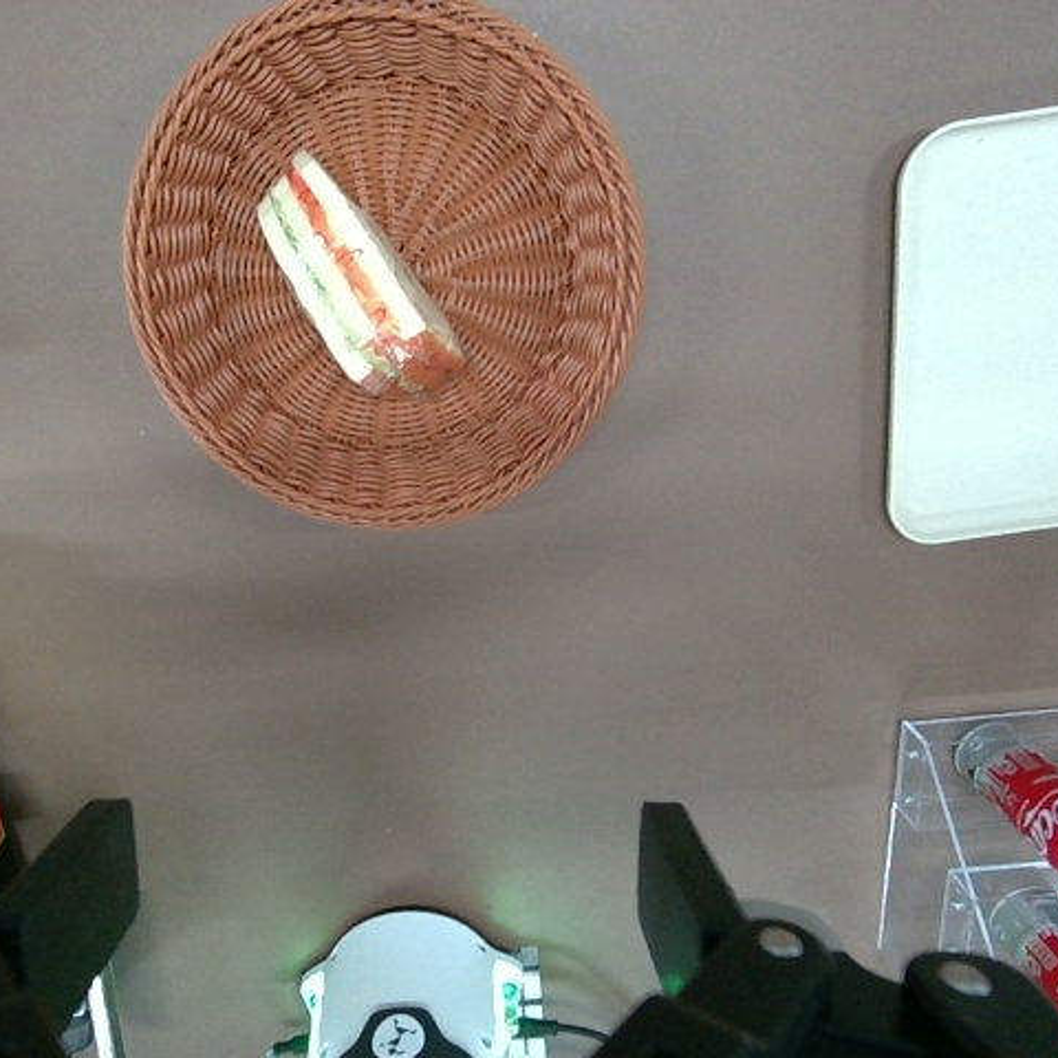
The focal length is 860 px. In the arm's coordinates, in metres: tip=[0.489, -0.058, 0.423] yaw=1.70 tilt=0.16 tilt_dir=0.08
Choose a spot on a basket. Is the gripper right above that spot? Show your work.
Basket: at (430, 104)
Going straight down, the gripper lands at: (439, 419)
Gap right in the image ≈ -0.001 m
Gap up in the image ≈ 0.183 m
Image right, in the arm's axes = (cos(yaw), sin(yaw)) = (cos(1.70), sin(1.70)) = (-0.129, 0.992)
Image up, in the arm's axes = (-sin(yaw), cos(yaw)) = (-0.992, -0.129)
Move = gap right × image right + gap up × image up = -0.001 × (-0.129, 0.992) + 0.183 × (-0.992, -0.129) = (-0.181, -0.025) m
Goal = tip + move = (0.489, -0.058) + (-0.181, -0.025) = (0.308, -0.083) m
Distance to move = √((-0.181)² + (-0.025)²) = 0.183 m
Lined up (within 0.02 m)? 0.183 ≥ 0.02, so no
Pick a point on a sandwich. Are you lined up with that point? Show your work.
Sandwich: at (386, 331)
Going straight down, the gripper lands at: (439, 419)
Gap right in the image ≈ -0.023 m
Gap up in the image ≈ 0.065 m
Image right, in the arm's axes = (cos(yaw), sin(yaw)) = (cos(1.70), sin(1.70)) = (-0.129, 0.992)
Image up, in the arm's axes = (-sin(yaw), cos(yaw)) = (-0.992, -0.129)
Move = gap right × image right + gap up × image up = -0.023 × (-0.129, 0.992) + 0.065 × (-0.992, -0.129) = (-0.062, -0.031) m
Goal = tip + move = (0.489, -0.058) + (-0.062, -0.031) = (0.427, -0.089) m
Distance to move = √((-0.062)² + (-0.031)²) = 0.069 m
Lined up (within 0.02 m)? 0.069 ≥ 0.02, so no
